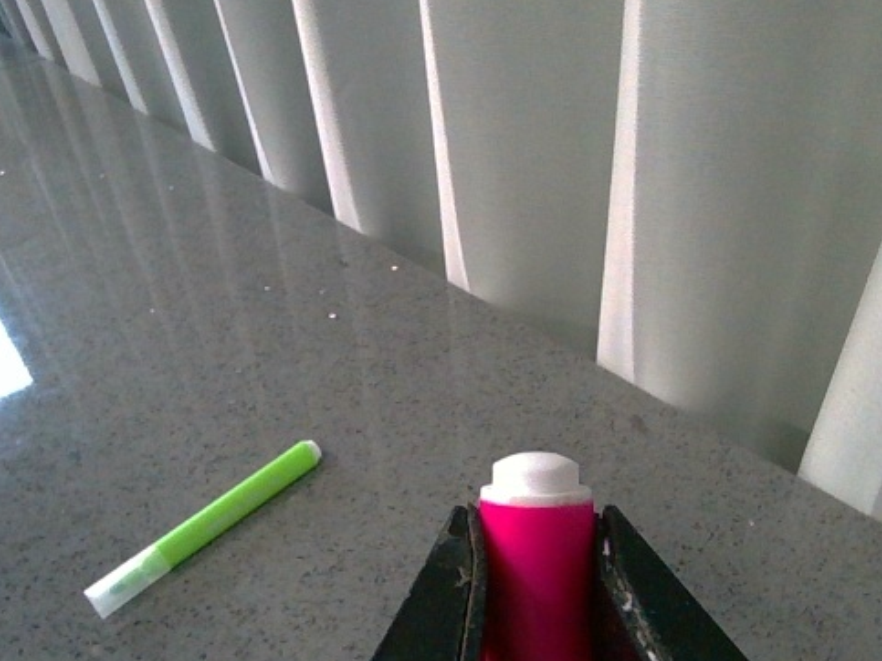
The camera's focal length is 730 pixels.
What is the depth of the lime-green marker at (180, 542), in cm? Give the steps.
Real size ~ 13.2 cm
Edges: (94, 604), (317, 445)
Size in pixels = sqrt((317 - 94)**2 + (604 - 445)**2) = 274 px
Distance = focal length * real size / size in pixels = 730 * 13.2 / 274 = 35.2 cm
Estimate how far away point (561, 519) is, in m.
0.089
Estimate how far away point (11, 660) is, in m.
0.328
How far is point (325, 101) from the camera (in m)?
0.555
